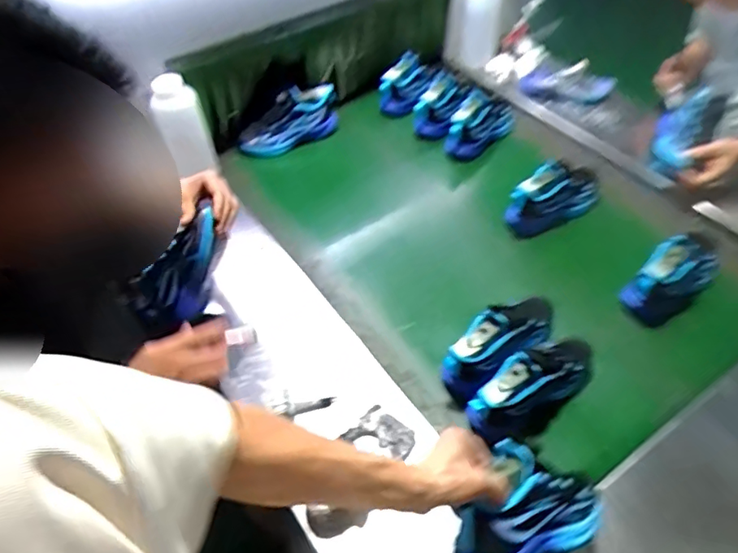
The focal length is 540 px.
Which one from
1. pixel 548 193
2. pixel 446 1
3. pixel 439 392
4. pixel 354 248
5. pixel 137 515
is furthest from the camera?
pixel 446 1

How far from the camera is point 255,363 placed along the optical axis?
0.993 meters

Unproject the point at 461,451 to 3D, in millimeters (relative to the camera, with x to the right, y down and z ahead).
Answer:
(99, 188, 578)

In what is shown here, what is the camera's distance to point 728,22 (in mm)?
1246

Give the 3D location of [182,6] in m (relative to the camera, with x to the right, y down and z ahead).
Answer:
(-0.410, -0.593, 1.181)

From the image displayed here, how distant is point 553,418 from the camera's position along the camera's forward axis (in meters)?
0.921

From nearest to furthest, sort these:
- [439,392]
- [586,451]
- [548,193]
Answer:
[586,451] < [439,392] < [548,193]

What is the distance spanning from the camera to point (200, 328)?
2.649 ft

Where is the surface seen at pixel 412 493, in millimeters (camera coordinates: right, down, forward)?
(42, 208, 516)

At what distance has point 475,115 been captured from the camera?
1.321 metres

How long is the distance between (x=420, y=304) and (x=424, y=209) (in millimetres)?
256

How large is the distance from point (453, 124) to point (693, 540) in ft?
3.169

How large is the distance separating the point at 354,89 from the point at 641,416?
3.984 feet

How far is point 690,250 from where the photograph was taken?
0.969m

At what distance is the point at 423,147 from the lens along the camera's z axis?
4.690ft

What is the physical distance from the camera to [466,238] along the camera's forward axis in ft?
4.304

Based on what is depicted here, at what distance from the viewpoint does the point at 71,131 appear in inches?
34.17

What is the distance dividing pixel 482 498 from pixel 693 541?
1.438 feet

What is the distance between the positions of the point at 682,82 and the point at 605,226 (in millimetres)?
445

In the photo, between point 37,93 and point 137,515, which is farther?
point 37,93

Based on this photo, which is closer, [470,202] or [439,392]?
[439,392]

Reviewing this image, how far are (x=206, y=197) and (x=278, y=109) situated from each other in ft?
2.254

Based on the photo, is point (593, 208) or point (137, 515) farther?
point (593, 208)
